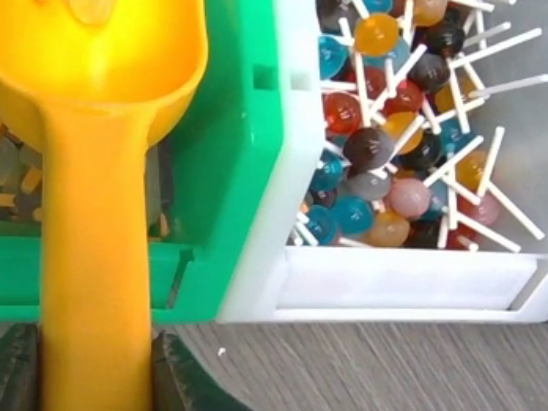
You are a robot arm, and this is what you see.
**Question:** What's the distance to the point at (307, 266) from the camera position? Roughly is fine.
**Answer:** approximately 208mm

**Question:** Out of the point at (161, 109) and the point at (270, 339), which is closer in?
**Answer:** the point at (161, 109)

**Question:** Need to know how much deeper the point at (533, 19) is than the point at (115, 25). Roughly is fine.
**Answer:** approximately 60mm

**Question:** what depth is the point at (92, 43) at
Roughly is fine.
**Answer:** approximately 199mm

